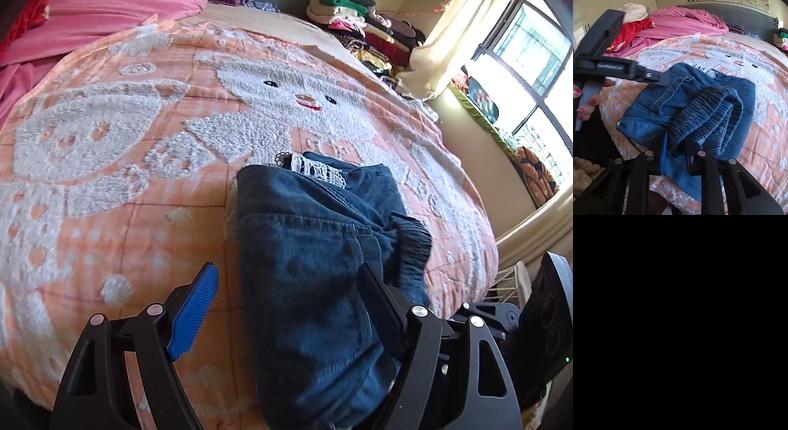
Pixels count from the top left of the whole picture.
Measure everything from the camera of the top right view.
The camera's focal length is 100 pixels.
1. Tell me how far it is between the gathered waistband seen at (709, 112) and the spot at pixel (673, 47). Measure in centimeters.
50.4 cm.
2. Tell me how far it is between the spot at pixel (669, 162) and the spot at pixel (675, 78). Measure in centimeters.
12.9 cm.
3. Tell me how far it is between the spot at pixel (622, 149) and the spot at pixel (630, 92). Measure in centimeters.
14.4 cm.
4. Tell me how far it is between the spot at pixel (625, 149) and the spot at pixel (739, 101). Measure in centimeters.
22.2 cm.
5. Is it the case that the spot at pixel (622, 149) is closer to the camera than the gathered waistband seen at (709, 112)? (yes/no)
No.
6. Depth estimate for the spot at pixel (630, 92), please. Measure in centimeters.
24.1 cm.
